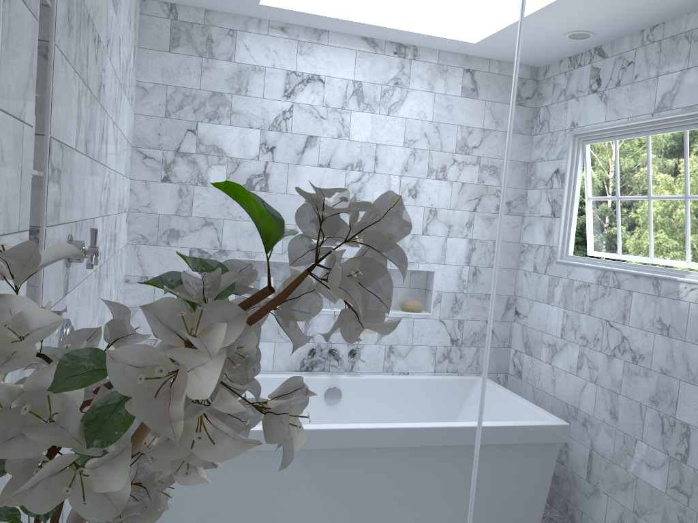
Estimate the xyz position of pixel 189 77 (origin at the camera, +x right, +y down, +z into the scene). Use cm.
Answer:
(-150, -173, 567)

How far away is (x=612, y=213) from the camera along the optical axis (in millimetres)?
4818

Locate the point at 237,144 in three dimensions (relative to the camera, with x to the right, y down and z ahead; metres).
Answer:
(-1.03, -1.08, 5.57)

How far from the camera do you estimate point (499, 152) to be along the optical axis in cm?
555

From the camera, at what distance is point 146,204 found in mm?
5376

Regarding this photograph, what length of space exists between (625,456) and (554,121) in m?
3.03

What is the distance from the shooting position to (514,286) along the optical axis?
5.11 metres

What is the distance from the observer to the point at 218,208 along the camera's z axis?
213 inches

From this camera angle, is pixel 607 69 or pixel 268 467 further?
pixel 607 69

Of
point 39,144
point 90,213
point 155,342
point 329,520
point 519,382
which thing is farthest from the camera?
point 155,342

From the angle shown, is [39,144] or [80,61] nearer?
[39,144]

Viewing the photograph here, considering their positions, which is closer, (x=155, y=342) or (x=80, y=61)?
(x=80, y=61)

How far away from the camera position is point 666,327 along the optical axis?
3.95 meters

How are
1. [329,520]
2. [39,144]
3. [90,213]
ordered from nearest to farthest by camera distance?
1. [329,520]
2. [39,144]
3. [90,213]

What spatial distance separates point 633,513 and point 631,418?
58 cm

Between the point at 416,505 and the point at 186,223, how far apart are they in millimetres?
3095

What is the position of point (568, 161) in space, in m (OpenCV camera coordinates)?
(1.88, -0.86, 5.18)

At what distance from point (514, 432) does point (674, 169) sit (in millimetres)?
2378

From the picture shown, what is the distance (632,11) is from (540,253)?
2.10 metres

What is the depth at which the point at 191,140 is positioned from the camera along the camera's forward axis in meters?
5.56

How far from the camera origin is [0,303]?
1.27 feet

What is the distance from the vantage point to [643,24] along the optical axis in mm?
5007

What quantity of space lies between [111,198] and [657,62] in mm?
4484
